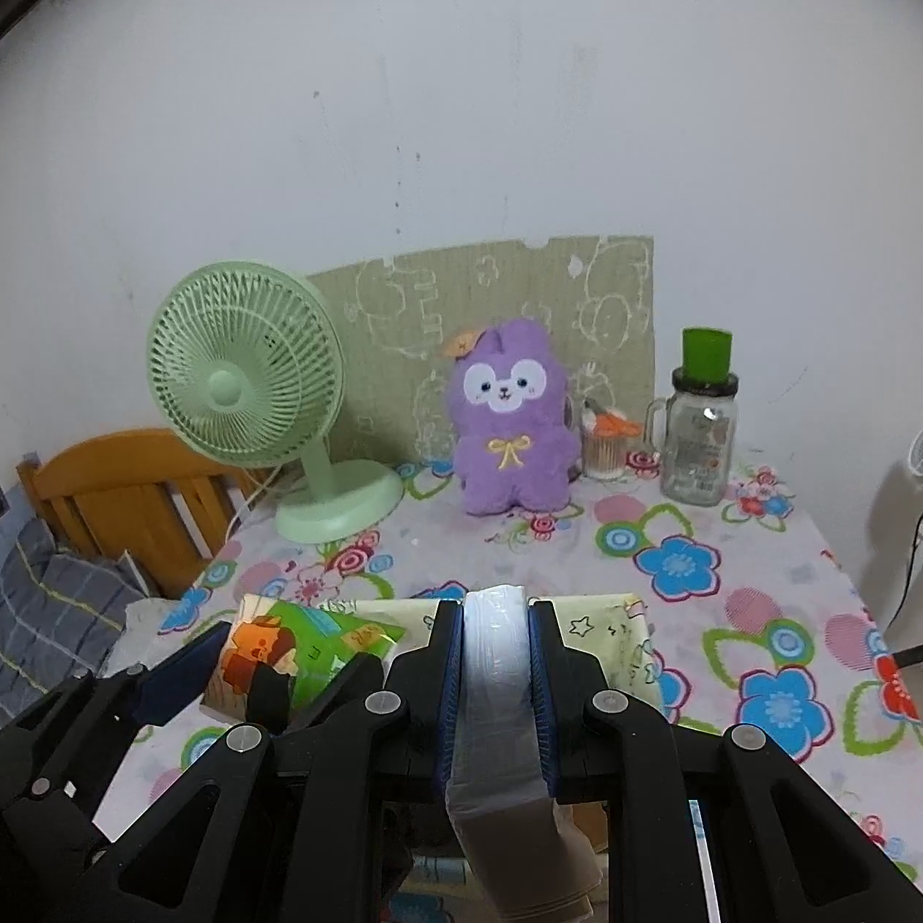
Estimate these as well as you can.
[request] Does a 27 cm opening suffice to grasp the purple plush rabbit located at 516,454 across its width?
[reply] yes
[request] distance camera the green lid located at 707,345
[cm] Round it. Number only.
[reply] 38
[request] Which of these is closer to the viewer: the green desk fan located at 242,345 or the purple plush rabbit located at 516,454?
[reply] green desk fan
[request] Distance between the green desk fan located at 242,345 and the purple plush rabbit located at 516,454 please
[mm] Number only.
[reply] 288
